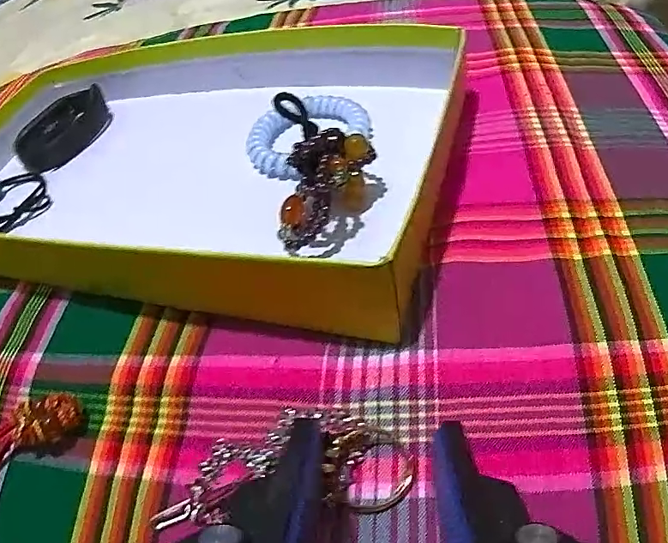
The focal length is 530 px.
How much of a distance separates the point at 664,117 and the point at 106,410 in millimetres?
254

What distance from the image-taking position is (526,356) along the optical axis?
137 millimetres

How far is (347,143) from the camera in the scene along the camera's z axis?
0.585 ft

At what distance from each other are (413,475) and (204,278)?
0.079 metres

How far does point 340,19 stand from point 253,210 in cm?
19.0

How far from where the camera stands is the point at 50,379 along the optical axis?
0.532 feet

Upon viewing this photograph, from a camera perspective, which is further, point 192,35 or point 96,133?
point 192,35

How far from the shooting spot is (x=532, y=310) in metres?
0.147

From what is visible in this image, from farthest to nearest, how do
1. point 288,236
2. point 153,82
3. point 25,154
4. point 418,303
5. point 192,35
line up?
1. point 192,35
2. point 153,82
3. point 25,154
4. point 288,236
5. point 418,303

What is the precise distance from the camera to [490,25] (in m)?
0.280

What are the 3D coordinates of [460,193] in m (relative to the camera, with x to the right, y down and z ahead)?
(0.046, -0.029, 0.186)

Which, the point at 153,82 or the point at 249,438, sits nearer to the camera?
the point at 249,438

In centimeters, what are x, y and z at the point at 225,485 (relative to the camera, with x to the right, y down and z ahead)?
(-2.9, 5.5, 12.8)

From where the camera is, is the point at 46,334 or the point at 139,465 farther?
the point at 46,334

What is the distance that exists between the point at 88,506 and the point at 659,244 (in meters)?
0.198

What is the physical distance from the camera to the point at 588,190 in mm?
176

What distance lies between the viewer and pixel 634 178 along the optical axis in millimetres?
176

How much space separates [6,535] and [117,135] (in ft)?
0.697

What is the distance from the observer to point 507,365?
137 millimetres

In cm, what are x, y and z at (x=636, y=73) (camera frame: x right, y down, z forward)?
(15.3, -10.6, 22.7)

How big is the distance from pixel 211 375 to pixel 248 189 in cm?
8.6

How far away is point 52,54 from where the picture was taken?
69.2 cm

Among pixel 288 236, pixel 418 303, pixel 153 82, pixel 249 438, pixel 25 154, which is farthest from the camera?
pixel 153 82
